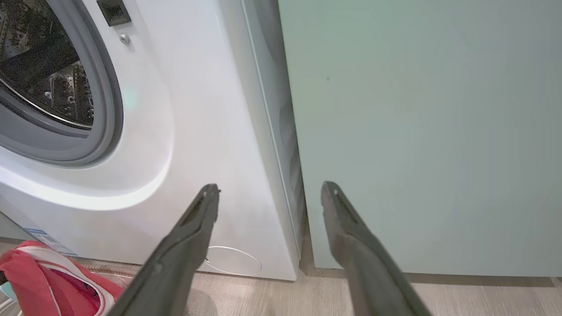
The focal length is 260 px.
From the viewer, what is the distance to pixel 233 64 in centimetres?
19.7

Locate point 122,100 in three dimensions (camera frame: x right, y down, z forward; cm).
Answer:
(-17.1, -6.2, 26.1)

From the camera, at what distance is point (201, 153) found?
0.887 ft

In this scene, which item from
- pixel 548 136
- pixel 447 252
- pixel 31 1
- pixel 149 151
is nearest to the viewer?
pixel 548 136

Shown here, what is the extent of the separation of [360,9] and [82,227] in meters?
0.559

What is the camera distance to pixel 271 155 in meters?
0.279

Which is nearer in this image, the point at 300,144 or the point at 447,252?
the point at 300,144

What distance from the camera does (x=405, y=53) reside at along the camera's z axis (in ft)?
0.599

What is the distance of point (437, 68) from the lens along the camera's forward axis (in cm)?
18.7

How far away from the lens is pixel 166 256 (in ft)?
0.219

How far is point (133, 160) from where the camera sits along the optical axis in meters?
0.327

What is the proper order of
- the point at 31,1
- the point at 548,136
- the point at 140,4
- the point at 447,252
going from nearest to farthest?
the point at 140,4
the point at 548,136
the point at 447,252
the point at 31,1

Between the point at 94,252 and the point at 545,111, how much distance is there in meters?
0.734

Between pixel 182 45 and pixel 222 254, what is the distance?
35.0 centimetres

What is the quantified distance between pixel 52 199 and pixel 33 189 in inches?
1.40

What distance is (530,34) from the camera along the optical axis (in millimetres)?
165

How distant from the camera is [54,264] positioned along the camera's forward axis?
287 mm

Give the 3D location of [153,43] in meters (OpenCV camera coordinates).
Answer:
(-0.101, -0.091, 0.192)

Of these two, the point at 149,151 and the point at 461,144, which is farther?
the point at 149,151

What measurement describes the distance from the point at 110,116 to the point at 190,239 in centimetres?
27.1

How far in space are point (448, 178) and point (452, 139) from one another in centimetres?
5.1

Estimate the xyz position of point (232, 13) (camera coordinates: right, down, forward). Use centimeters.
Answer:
(-3.5, -10.6, 18.0)

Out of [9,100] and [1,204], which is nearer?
[9,100]
